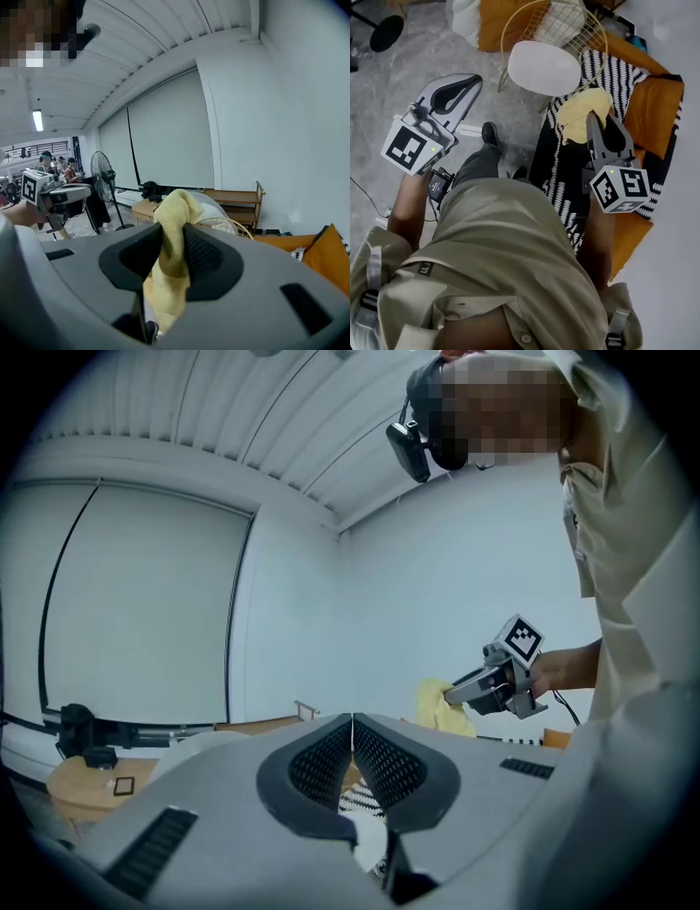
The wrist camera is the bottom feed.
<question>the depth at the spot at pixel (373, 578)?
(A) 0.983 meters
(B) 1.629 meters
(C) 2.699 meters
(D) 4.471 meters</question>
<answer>B</answer>
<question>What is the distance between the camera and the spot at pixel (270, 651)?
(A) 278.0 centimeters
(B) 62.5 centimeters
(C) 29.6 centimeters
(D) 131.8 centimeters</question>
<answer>D</answer>
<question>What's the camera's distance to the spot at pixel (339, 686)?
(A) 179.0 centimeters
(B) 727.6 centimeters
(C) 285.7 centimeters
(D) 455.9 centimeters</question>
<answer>A</answer>
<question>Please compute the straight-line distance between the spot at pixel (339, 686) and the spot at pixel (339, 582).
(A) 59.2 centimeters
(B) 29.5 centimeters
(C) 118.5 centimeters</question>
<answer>C</answer>
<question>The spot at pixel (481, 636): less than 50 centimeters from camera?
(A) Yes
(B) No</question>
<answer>B</answer>
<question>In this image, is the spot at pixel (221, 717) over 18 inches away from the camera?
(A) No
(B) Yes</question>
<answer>B</answer>
